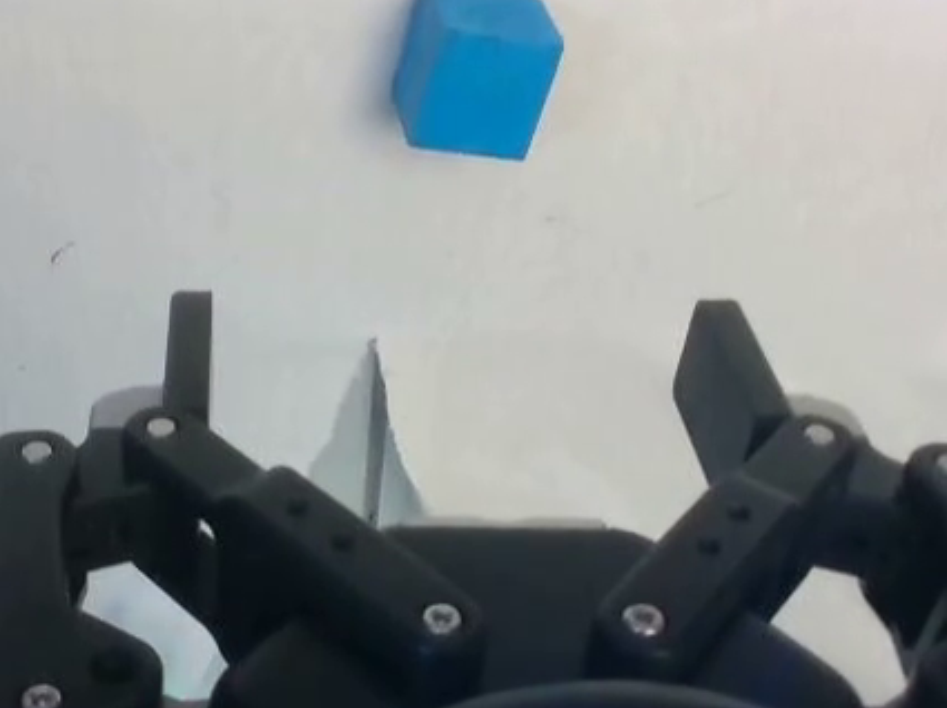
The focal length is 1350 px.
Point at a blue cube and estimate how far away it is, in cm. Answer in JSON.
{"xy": [484, 45], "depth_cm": 50.9}
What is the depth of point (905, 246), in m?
0.65
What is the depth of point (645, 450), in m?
0.72
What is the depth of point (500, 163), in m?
0.60
